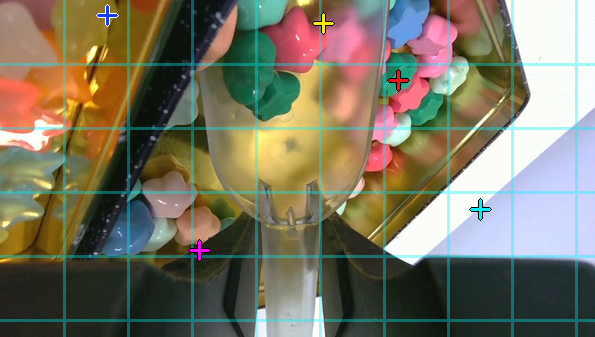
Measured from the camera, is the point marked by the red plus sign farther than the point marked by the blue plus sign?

Yes

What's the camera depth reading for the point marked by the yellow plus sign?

10.8 cm or so.

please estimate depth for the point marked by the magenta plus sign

The depth is 8.5 cm.

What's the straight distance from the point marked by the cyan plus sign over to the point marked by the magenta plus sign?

Somewhere around 55.6 cm.

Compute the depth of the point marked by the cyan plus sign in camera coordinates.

About 51.8 cm from the camera.

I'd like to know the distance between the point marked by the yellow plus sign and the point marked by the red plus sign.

approx 6.1 cm

